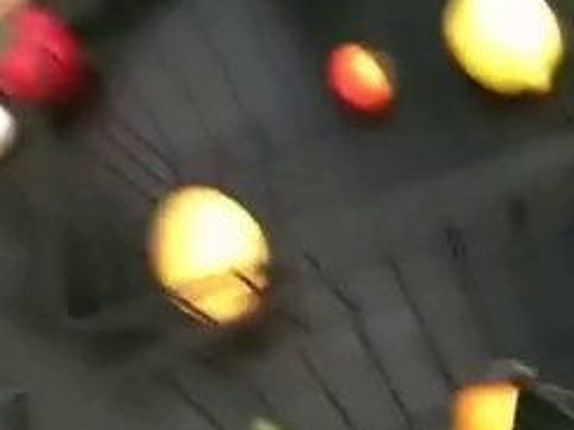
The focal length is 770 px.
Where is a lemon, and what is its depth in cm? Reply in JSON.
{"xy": [499, 24], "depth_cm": 41.0}
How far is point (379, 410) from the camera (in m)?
0.392
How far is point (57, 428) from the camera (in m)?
0.470
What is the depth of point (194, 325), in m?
0.463
